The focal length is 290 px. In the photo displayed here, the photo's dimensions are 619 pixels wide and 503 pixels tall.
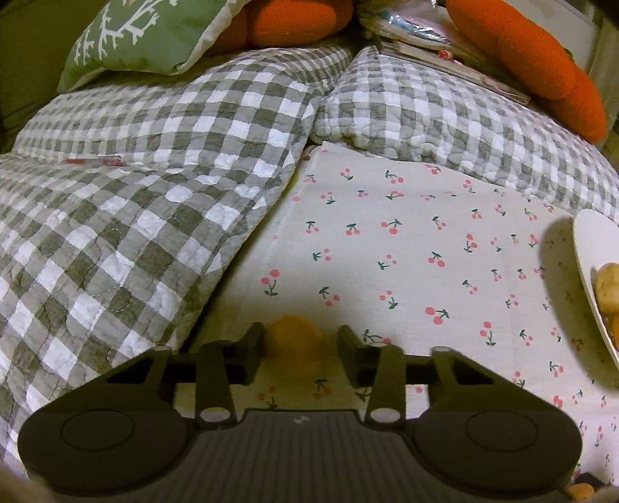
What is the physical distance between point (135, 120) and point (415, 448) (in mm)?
312

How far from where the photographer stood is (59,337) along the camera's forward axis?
102 mm

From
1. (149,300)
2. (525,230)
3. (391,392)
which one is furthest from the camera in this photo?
(525,230)

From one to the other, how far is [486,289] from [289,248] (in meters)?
0.150

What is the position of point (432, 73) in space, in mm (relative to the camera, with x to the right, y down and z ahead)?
(161, -235, 268)

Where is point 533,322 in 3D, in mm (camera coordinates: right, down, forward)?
(178, 44, 164)

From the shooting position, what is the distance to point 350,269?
0.625 ft

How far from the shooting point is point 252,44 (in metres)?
0.310

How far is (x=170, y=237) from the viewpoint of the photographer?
0.483 ft

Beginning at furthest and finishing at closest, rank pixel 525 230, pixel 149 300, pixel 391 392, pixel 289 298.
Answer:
pixel 525 230
pixel 289 298
pixel 149 300
pixel 391 392

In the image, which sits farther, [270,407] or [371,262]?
[371,262]

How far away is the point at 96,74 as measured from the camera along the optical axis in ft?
0.921

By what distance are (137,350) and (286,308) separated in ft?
0.295

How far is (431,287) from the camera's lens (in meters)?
0.183

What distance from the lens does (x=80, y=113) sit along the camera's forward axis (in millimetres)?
257

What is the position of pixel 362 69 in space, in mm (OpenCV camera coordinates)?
(74, -233, 281)

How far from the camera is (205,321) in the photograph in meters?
0.168

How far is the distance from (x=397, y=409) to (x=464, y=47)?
526mm

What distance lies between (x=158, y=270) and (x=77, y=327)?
55 millimetres

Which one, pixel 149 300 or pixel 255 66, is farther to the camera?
pixel 255 66

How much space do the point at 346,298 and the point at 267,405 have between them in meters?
0.080

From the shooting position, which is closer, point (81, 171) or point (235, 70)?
point (81, 171)

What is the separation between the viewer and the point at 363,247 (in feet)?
0.661
